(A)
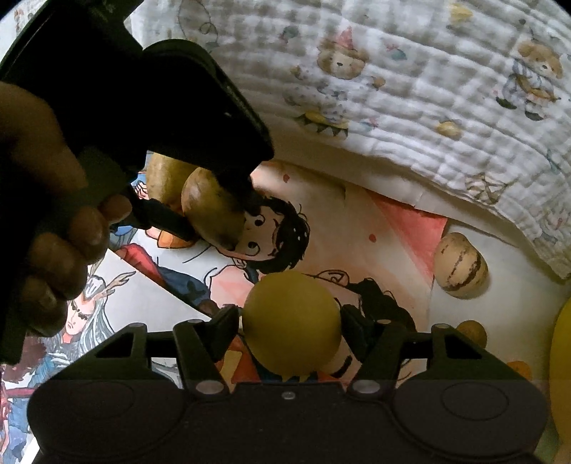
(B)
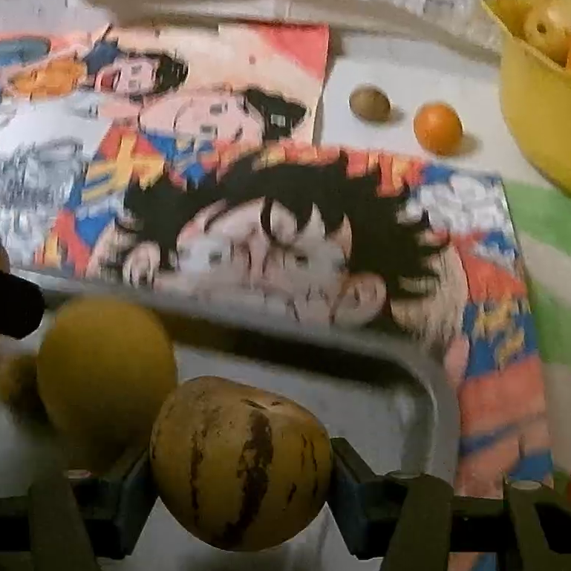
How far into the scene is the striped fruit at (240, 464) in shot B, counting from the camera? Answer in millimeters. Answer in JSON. {"value_mm": 115}
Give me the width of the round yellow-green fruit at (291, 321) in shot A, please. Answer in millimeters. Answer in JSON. {"value_mm": 46}
